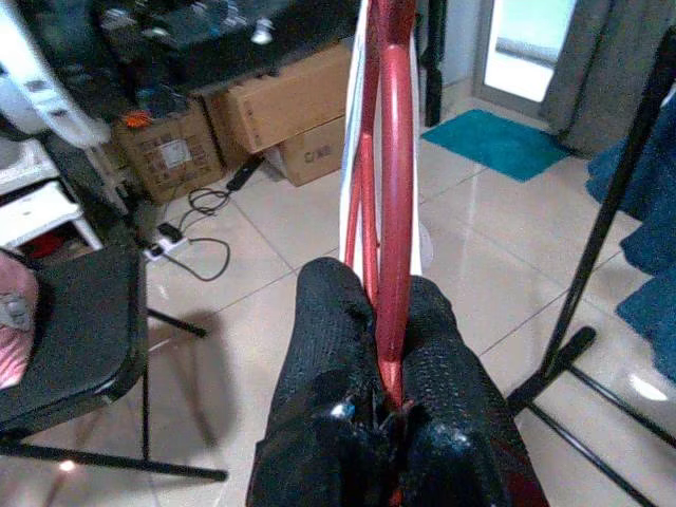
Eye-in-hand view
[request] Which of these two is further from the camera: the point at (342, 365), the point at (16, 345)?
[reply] That's the point at (16, 345).
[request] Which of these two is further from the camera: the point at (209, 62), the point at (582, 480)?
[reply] The farther one is the point at (582, 480).
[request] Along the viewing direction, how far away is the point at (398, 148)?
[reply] It's roughly 61mm from the lens.
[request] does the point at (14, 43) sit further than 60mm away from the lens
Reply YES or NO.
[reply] YES
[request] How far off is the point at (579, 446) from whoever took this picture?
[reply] Somewhere near 814mm.
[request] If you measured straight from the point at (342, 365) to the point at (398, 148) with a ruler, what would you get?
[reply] Best guess: 33mm.
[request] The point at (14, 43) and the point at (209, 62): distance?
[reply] Estimated: 61mm.
